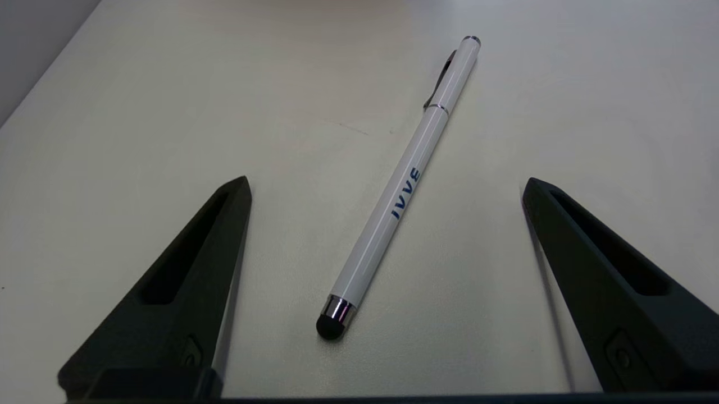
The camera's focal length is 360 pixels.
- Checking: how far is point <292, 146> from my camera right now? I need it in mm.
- approximately 140 mm
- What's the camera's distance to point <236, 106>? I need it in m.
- approximately 0.15 m
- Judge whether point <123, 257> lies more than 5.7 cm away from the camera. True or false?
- true
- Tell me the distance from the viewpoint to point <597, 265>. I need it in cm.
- approximately 8 cm
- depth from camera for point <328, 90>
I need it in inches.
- approximately 6 in
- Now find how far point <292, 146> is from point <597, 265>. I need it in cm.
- approximately 11 cm
